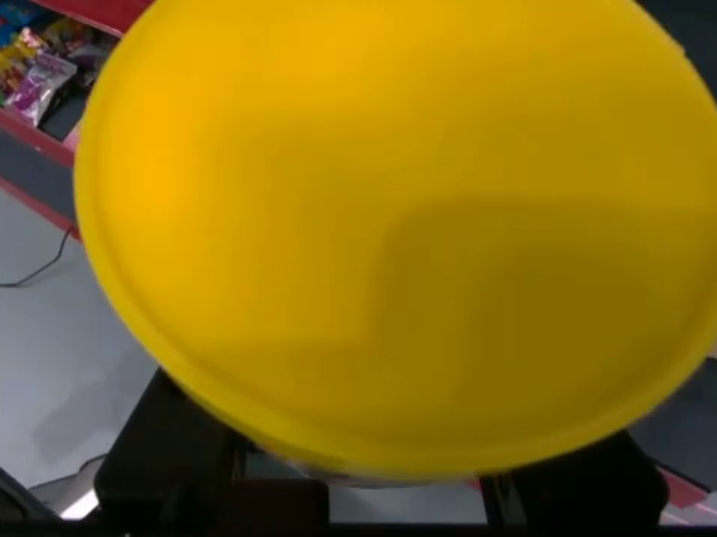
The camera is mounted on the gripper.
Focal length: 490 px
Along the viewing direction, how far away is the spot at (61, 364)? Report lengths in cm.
about 120.0 centimeters
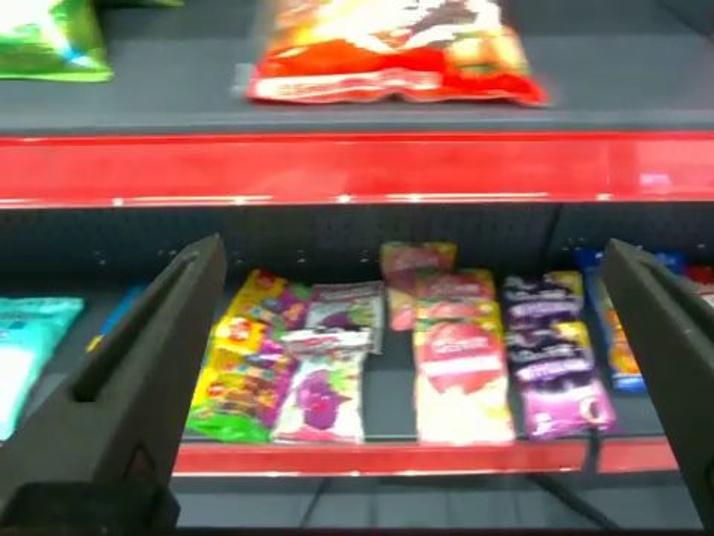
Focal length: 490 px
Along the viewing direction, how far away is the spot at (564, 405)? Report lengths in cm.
about 58.3 centimeters
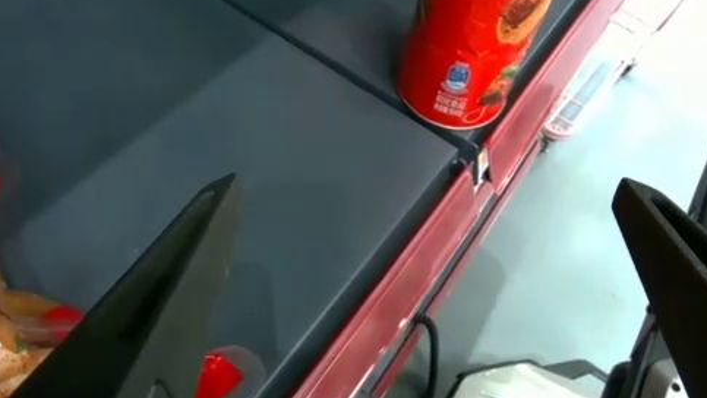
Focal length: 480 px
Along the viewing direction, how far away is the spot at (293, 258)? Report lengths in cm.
about 22.9 centimeters
